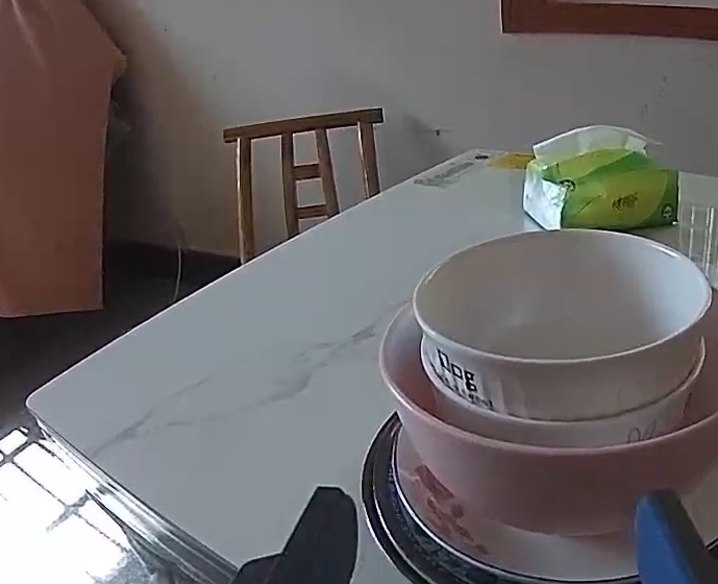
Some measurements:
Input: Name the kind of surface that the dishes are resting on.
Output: A white, marble-patterned tabletop
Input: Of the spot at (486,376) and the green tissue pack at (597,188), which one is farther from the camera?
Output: the green tissue pack at (597,188)
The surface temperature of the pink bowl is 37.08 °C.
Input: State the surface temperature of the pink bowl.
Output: The pink bowl's surface temperature is 37.08 °C.
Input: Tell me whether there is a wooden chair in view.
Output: Yes, there is.
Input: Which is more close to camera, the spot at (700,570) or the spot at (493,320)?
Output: the spot at (700,570)
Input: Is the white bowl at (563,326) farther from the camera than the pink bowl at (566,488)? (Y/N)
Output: Y
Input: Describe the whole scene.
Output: A stack of bowls and plates sits on a pale table with grey veining, with white bowls nested inside a pink one. A green pack of tissues and a clear glass are further back, and a wooden chair stands beyond the table near a plain wall. Two gripper fingers show at the bottom edge of the photo.
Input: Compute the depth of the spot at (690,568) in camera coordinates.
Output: 7.8 centimetres
